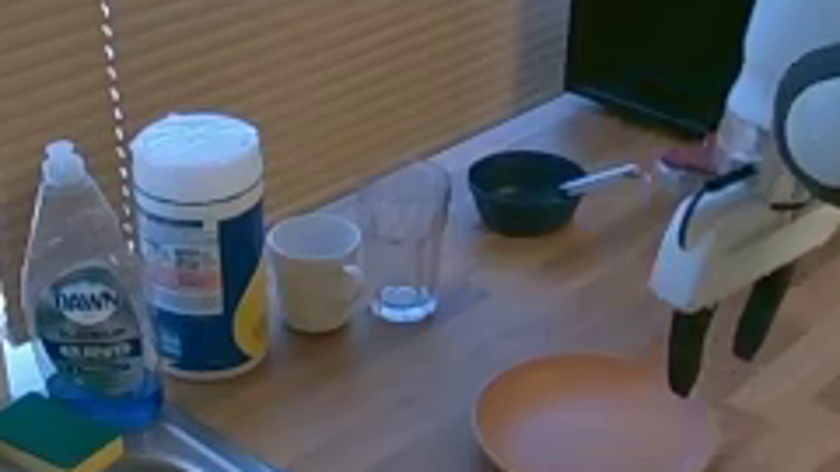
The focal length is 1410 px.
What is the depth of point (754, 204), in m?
0.958
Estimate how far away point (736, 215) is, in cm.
94.7
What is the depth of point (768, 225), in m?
0.993
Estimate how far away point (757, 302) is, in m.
1.082
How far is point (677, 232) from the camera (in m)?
0.940
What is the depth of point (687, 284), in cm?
95.2
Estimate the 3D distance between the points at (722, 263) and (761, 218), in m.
0.046
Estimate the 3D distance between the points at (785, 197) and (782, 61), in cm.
9.7
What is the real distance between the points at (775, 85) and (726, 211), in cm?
8.8
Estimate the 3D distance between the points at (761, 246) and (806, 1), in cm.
18.6
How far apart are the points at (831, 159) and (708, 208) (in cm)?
13.7
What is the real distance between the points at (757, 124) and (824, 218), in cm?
14.8
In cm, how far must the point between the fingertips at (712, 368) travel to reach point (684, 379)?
5.3
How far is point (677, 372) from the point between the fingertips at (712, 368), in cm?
5.3
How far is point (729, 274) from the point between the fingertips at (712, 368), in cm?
12.6
